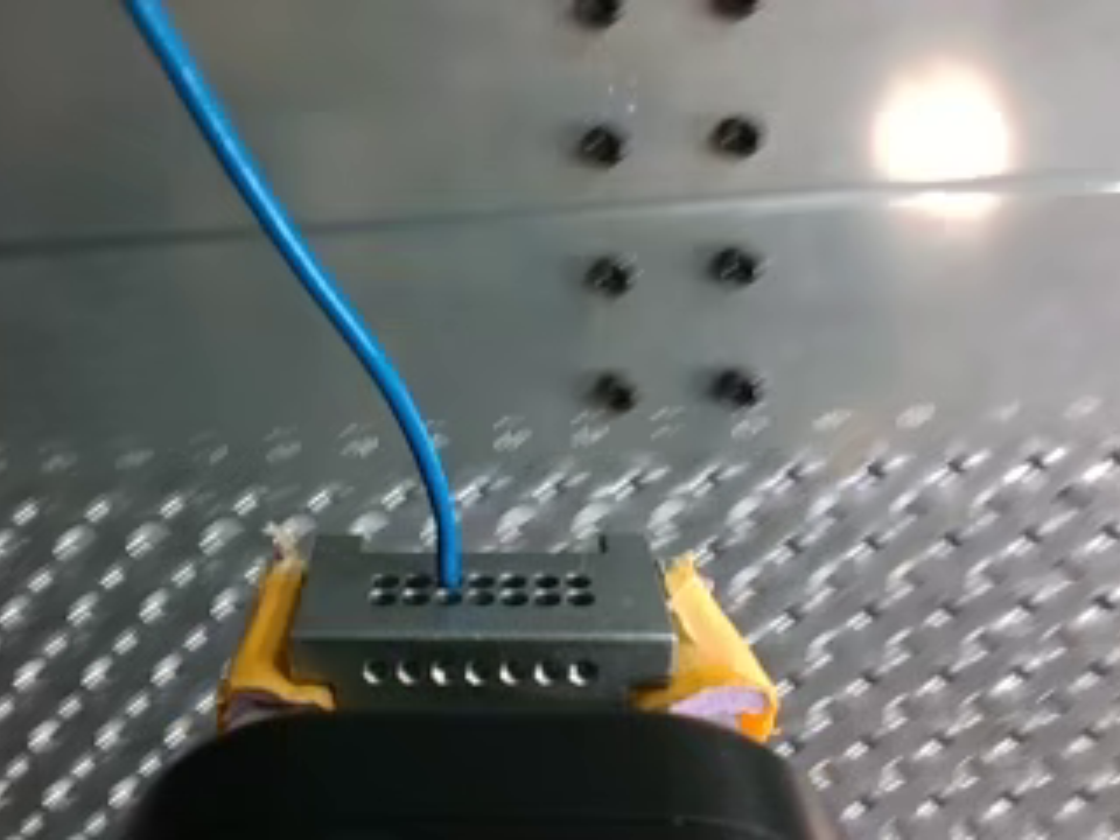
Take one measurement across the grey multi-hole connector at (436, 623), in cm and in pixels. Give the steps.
Real size ≈ 4.0 cm
Edge pixels: (292, 623), (670, 623)
Size in pixels = 670 − 292 = 378 px
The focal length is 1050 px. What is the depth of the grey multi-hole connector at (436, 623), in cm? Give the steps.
Distance = focal length × real size / size in pixels = 1050 × 4.0 / 378 = 11.1 cm
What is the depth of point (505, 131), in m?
0.246
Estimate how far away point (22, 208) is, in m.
0.258
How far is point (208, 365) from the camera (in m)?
0.267
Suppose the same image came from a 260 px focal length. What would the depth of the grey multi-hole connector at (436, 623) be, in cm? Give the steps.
Distance = focal length × real size / size in pixels = 260 × 4.0 / 378 = 2.8 cm
